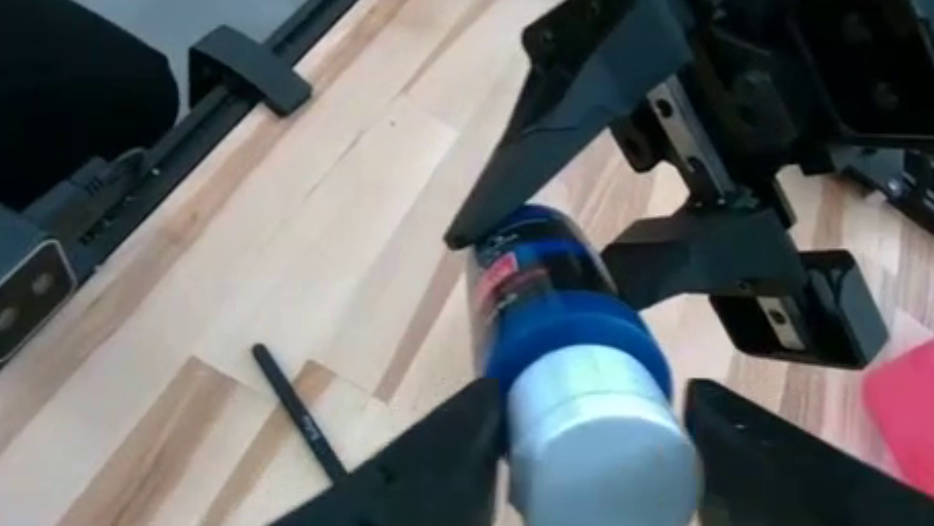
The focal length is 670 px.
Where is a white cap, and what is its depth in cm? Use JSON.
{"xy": [602, 451], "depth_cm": 8.8}
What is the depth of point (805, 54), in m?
0.180
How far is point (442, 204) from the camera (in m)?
0.389
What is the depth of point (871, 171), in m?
0.551
